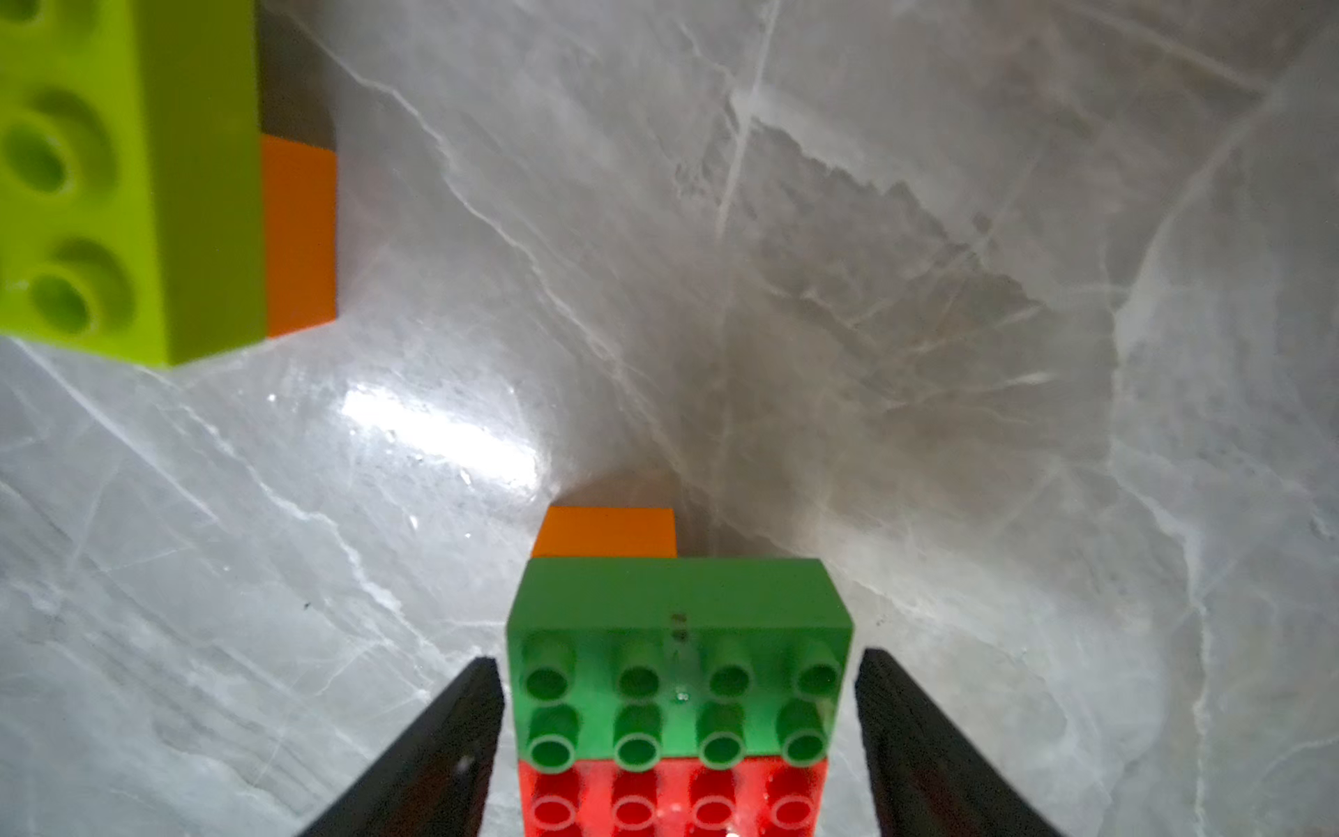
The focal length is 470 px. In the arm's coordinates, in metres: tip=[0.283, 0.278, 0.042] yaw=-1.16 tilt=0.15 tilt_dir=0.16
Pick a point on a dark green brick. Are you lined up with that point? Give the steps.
Dark green brick: pixel (677, 616)
Where the gripper would land: (669, 684)
Offset right in the image ≈ 0.002 m
Offset up in the image ≈ 0.019 m
Image right, in the arm's axes = (cos(yaw), sin(yaw)) = (cos(-1.16), sin(-1.16)) = (0.399, -0.917)
Image up, in the arm's axes = (-sin(yaw), cos(yaw)) = (0.917, 0.399)
Move = offset right * image right + offset up * image up = 0.002 * (0.399, -0.917) + 0.019 * (0.917, 0.399) = (0.018, 0.006) m
Goal = tip + move = (0.283, 0.278) + (0.018, 0.006) = (0.301, 0.284) m
Length of the move = sqrt(0.018^2 + 0.006^2) = 0.019 m
Lined up (within 0.02 m)? 0.019 < 0.02, so yes
